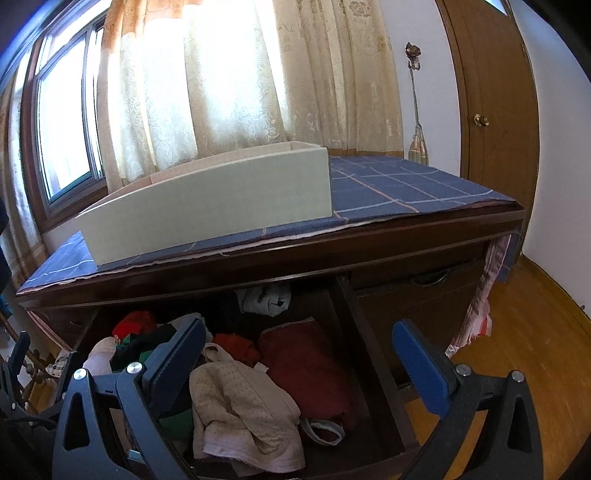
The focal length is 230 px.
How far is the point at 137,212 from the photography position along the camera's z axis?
0.221 metres

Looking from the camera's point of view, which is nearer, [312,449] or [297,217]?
[312,449]

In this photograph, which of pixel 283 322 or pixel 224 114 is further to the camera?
pixel 224 114

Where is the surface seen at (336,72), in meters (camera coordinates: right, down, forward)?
(0.124, -0.589, 0.555)

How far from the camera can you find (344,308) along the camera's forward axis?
269 mm

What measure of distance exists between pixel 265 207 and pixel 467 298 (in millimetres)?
440

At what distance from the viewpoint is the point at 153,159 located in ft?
2.094

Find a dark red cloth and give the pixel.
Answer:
[306, 362]

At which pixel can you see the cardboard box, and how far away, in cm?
(207, 207), 23.6 cm

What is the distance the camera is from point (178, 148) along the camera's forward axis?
2.087 feet

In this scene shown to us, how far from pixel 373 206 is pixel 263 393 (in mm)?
250

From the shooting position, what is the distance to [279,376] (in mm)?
205

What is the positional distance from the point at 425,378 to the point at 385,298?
27.7cm

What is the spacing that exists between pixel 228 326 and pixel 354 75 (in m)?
0.783

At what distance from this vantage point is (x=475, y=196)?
0.297m

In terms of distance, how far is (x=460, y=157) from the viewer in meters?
0.761

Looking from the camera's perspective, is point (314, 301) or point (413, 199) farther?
point (314, 301)

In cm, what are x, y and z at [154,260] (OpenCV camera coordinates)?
(-17.1, 0.7, 23.3)

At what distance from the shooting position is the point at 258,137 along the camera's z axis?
25.98 inches

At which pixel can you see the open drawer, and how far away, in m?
(373, 373), 0.176 m

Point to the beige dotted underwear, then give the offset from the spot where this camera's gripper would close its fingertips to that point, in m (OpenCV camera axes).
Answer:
(240, 410), offset (-0.057, 0.115, 0.049)
